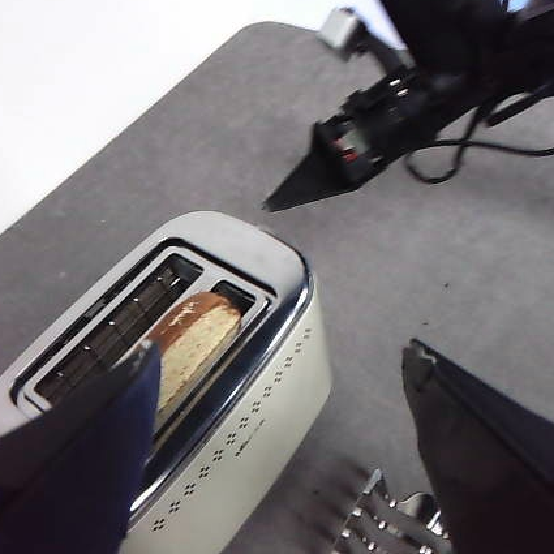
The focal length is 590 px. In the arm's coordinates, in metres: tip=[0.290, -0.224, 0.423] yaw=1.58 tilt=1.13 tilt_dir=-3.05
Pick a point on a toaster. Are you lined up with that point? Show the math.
Toaster: pixel (249, 411)
Spot straight below the gripper: below the image
Gap right in the image ~ -0.070 m
Gap up in the image ~ 0.127 m
Image right, in the arm's axes = (cos(yaw), sin(yaw)) = (cos(1.58), sin(1.58)) = (-0.009, 1.000)
Image up, in the arm's axes = (-sin(yaw), cos(yaw)) = (-1.000, -0.009)
Move = gap right * image right + gap up * image up = -0.070 * (-0.009, 1.000) + 0.127 * (-1.000, -0.009) = (-0.126, -0.071) m
Target = tip + move = (0.290, -0.224) + (-0.126, -0.071) = (0.164, -0.295) m
Distance to move = sqrt((-0.126)**2 + (-0.071)**2) = 0.145 m
Lined up (within 0.02 m)? 0.145 >= 0.02, so no
